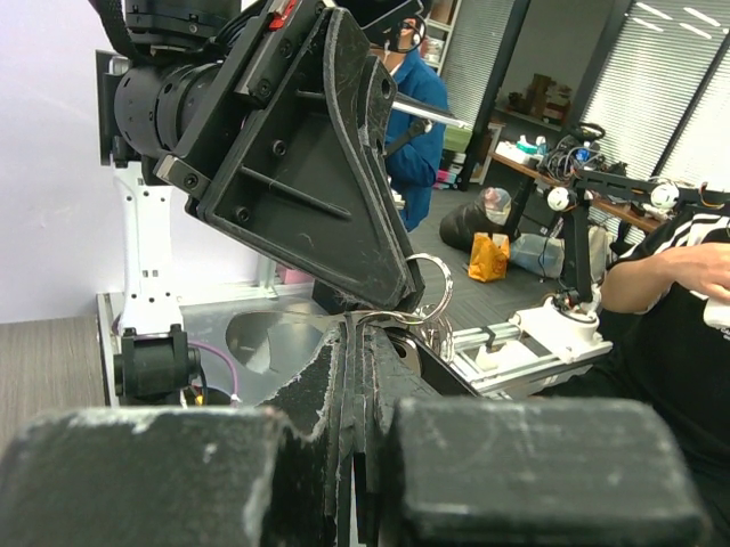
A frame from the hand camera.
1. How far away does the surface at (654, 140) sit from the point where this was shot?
3.57 metres
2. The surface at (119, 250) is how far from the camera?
0.74 metres
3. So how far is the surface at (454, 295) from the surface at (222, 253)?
2.17 metres
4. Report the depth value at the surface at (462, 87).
4.53 metres
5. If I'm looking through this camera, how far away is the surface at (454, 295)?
2.83 metres
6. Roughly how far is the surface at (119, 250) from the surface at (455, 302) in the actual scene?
2.23 metres
